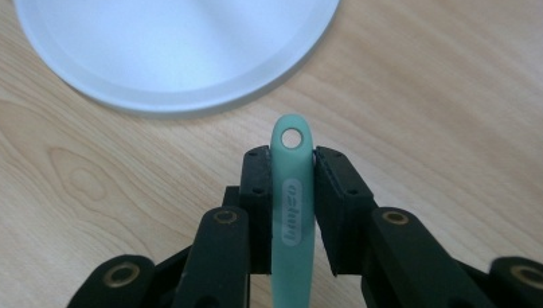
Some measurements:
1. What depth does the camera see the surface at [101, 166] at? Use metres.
0.168 m
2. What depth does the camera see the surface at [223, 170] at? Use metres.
0.167 m
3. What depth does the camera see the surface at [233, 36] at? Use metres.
0.172 m
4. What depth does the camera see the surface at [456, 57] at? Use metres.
0.179 m
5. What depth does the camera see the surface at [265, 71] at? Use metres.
0.167 m
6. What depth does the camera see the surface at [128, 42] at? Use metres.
0.172 m
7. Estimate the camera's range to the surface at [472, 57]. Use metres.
0.179 m
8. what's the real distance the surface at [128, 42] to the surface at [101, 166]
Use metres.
0.075 m
